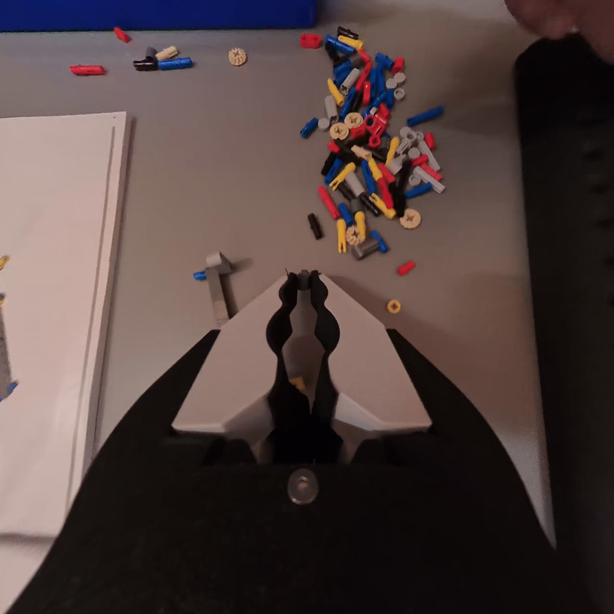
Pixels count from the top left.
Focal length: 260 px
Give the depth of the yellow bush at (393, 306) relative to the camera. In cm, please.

15.7 cm

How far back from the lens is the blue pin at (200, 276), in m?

0.160 m

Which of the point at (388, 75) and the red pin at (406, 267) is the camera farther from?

the point at (388, 75)

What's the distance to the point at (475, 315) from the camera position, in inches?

6.1 in

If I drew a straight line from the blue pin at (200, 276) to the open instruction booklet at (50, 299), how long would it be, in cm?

9.8 cm

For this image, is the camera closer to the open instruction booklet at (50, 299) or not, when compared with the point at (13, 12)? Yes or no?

yes

